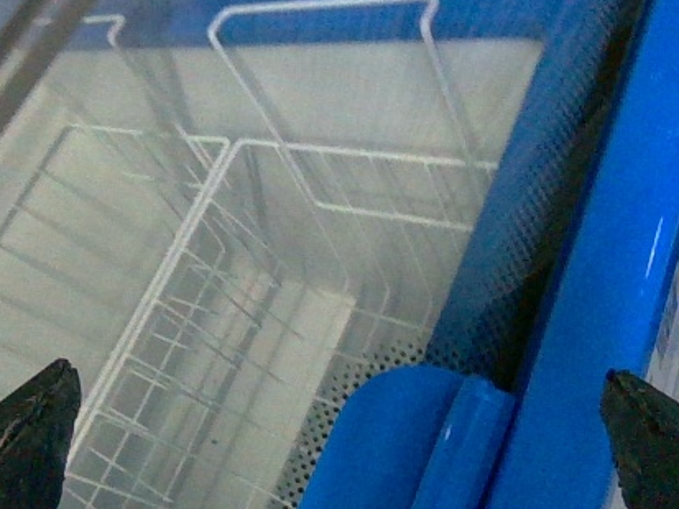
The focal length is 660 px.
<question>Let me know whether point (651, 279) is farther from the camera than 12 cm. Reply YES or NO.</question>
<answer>YES</answer>
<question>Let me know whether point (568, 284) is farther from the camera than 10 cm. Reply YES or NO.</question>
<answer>YES</answer>
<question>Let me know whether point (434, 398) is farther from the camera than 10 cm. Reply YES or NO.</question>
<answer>YES</answer>
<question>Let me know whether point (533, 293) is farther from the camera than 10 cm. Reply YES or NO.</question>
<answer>YES</answer>
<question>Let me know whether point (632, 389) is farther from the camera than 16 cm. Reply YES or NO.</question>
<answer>NO</answer>
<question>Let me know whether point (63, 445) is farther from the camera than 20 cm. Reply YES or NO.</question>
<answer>NO</answer>
